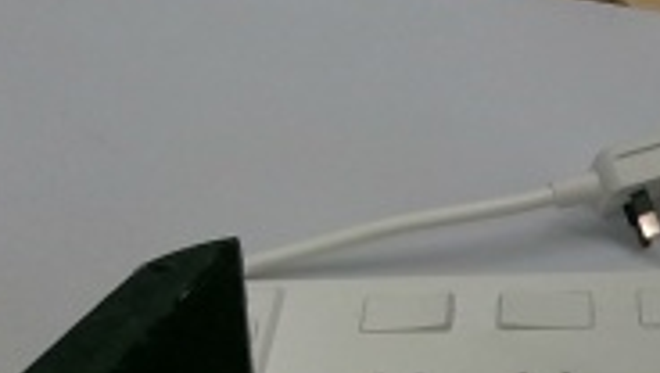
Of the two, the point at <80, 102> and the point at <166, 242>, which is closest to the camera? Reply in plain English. Between the point at <166, 242> and the point at <80, 102>, the nearer to the camera turns out to be the point at <166, 242>.
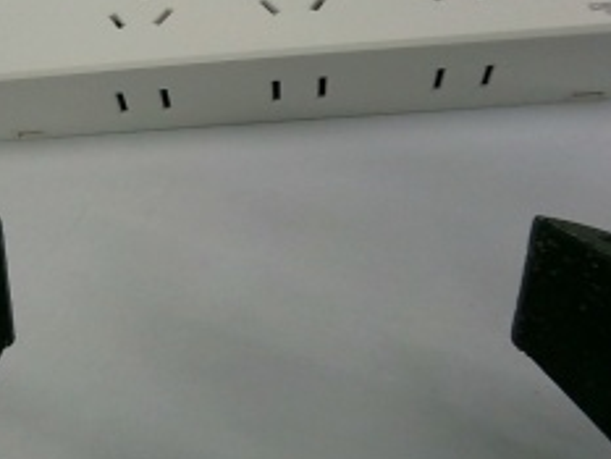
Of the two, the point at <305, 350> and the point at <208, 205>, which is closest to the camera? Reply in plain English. Between the point at <208, 205> and the point at <305, 350>, the nearer to the camera turns out to be the point at <305, 350>.
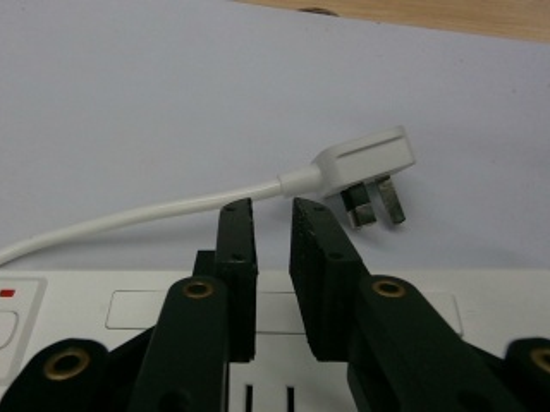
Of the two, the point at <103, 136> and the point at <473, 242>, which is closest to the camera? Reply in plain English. Between the point at <473, 242> and the point at <103, 136>, the nearer to the camera turns out to be the point at <473, 242>.
